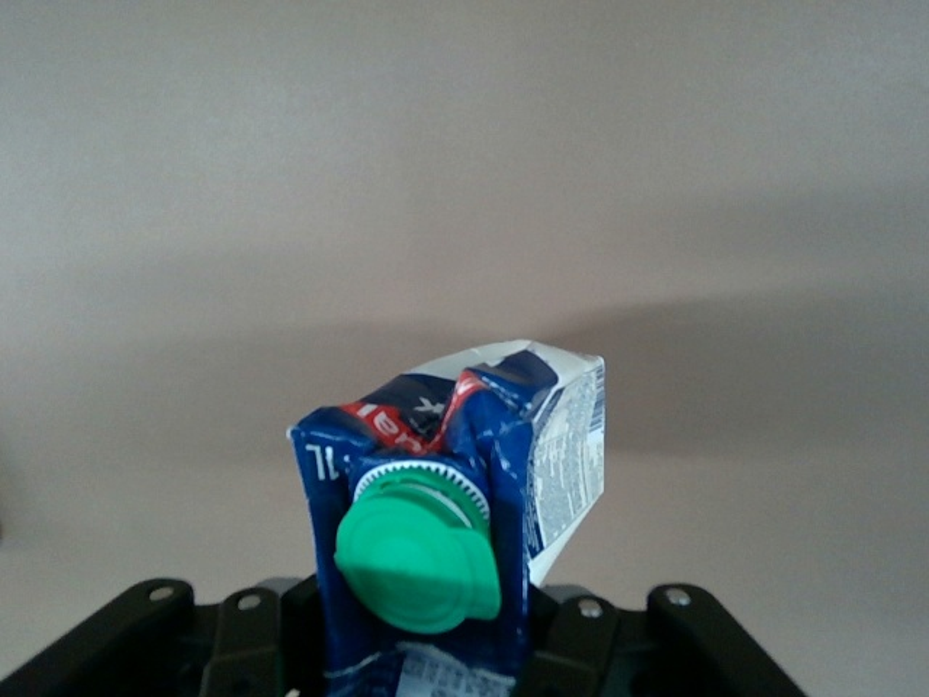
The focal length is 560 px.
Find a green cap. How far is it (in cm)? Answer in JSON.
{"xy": [414, 552], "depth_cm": 11.1}
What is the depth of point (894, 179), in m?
0.296
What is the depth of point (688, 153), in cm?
30.7
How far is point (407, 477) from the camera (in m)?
0.115
